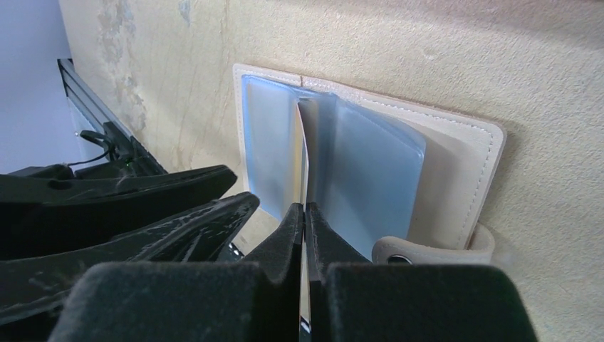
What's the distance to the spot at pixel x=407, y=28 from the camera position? approximately 12.3 cm
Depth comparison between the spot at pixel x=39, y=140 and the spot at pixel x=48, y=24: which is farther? the spot at pixel x=39, y=140
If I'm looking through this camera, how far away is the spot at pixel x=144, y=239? approximately 12.4 cm
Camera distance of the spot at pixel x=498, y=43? approximately 10.4 cm
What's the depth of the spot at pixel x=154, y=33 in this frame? approximately 26.5 cm
